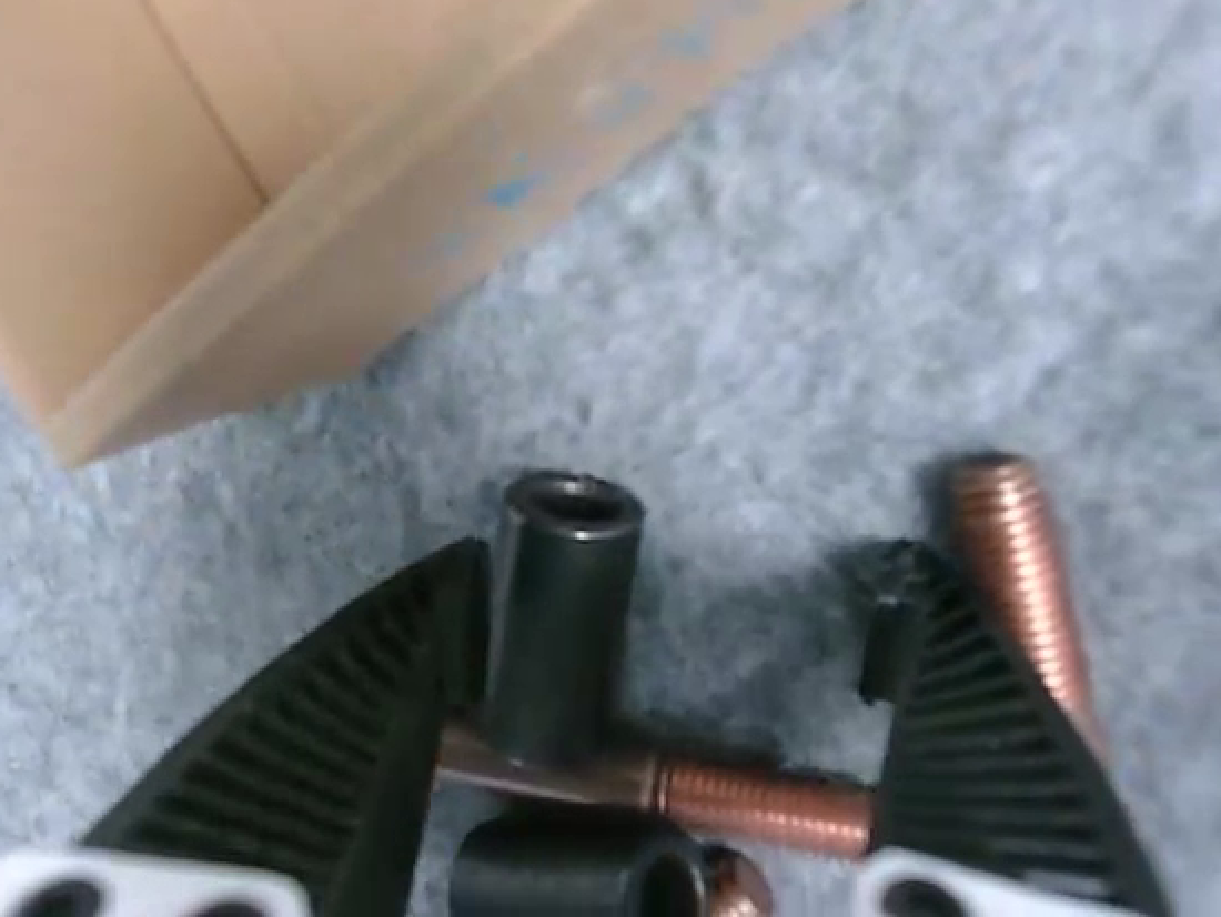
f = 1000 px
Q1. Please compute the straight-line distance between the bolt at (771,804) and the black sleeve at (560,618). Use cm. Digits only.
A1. 3

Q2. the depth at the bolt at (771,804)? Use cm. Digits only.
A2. 12

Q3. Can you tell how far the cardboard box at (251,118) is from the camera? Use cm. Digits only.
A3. 13

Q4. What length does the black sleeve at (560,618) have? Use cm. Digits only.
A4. 4

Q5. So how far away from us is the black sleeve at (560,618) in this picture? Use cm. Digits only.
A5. 12

